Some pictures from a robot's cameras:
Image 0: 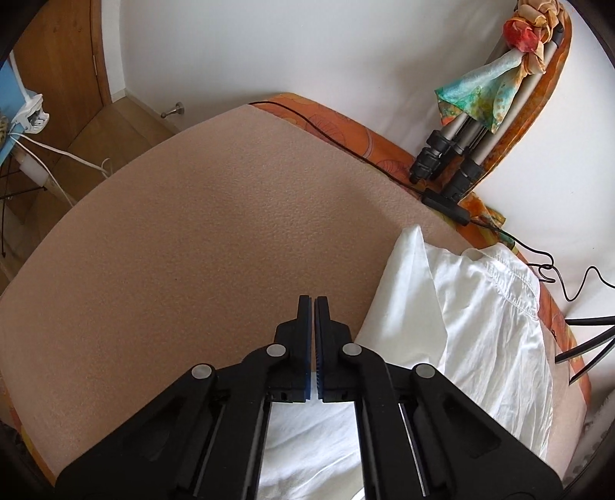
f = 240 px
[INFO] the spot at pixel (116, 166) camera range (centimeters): 57
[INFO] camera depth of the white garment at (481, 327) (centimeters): 16
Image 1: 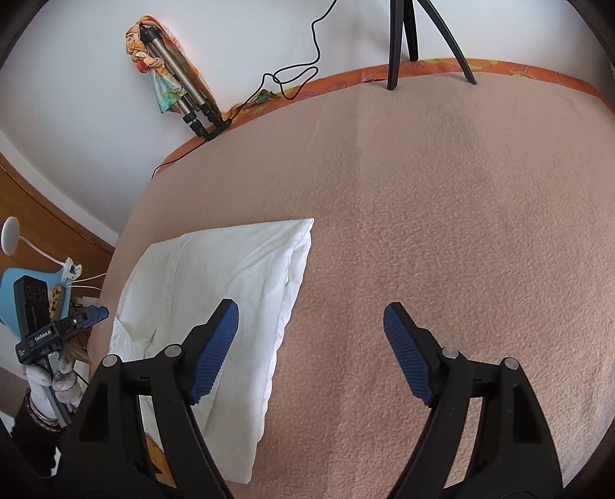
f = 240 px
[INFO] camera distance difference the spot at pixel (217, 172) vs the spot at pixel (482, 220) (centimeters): 20
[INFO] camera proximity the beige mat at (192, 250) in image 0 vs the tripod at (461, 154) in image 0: beige mat
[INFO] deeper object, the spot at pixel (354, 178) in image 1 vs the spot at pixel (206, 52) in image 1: spot at pixel (206, 52) in image 1
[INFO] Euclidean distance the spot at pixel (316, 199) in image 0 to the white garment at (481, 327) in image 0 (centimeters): 19
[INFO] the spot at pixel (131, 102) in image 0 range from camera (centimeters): 73
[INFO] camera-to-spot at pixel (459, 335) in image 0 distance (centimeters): 15
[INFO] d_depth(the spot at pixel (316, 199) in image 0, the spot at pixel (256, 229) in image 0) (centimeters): 3
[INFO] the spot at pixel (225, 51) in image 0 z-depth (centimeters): 32
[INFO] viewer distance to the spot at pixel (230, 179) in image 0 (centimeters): 19
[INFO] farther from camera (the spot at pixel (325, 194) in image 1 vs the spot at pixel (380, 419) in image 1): spot at pixel (325, 194) in image 1
